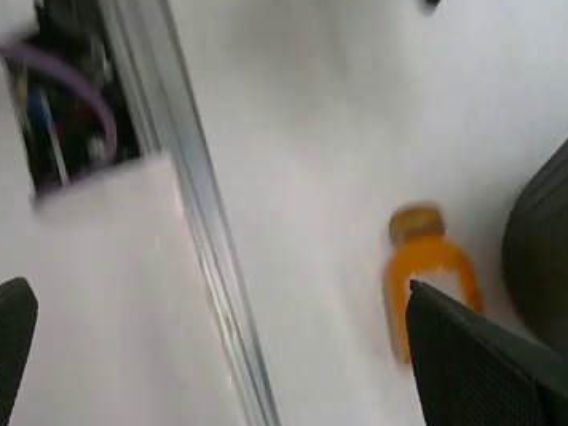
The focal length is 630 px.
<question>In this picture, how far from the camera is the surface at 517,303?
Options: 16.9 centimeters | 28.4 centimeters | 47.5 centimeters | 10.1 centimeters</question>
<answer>47.5 centimeters</answer>
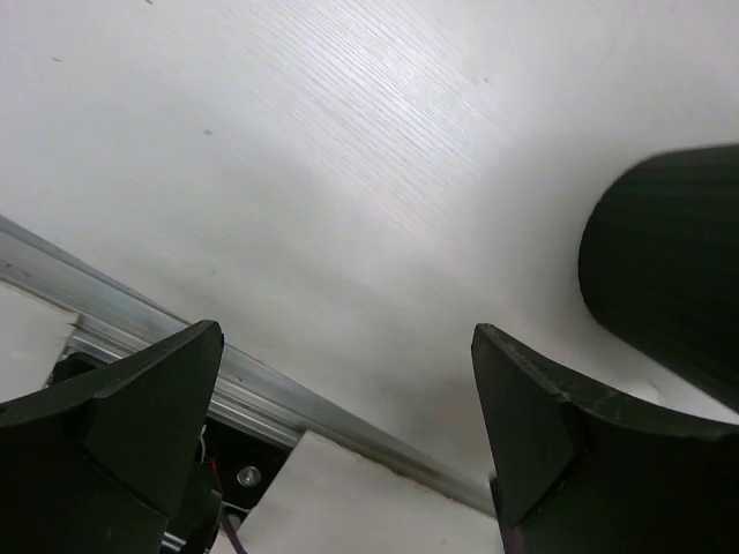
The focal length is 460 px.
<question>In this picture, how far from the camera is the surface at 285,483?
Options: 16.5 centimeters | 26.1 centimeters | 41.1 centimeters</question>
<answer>41.1 centimeters</answer>
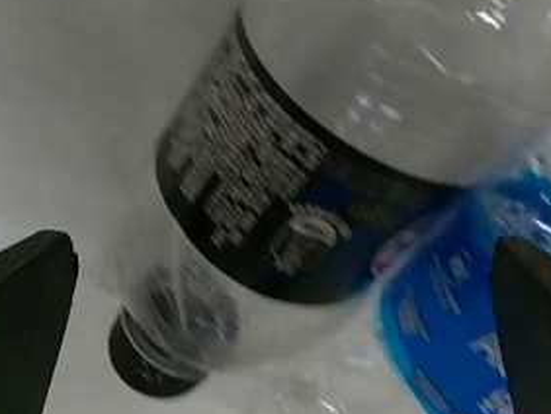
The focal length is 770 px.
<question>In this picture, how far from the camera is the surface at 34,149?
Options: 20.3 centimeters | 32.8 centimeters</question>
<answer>20.3 centimeters</answer>
